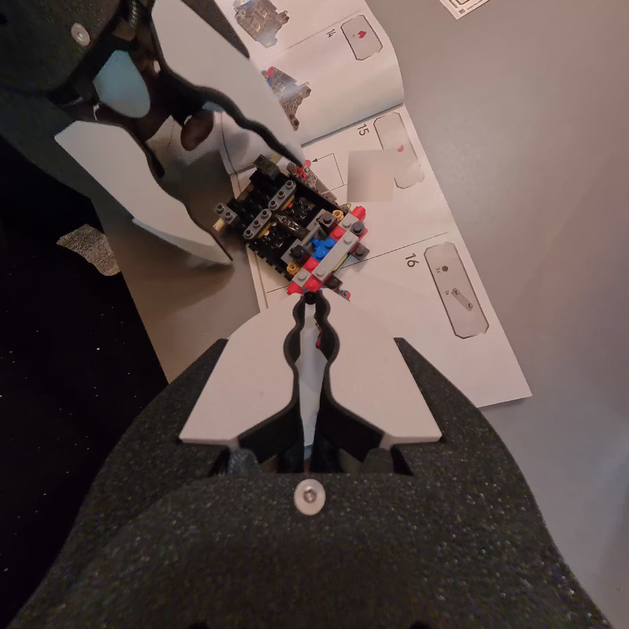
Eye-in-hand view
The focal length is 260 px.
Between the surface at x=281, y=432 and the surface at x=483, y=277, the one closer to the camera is the surface at x=281, y=432.
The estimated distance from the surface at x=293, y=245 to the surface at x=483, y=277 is 11 cm.
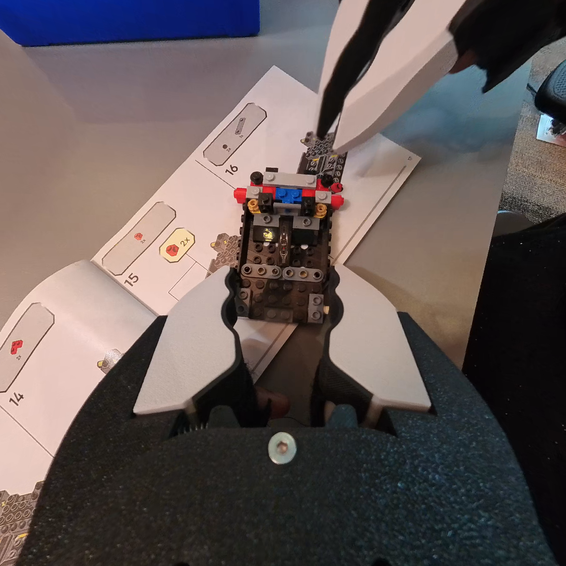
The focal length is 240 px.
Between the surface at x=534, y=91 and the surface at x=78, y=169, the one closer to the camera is the surface at x=78, y=169.
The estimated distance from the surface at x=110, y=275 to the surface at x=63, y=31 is 19 cm.
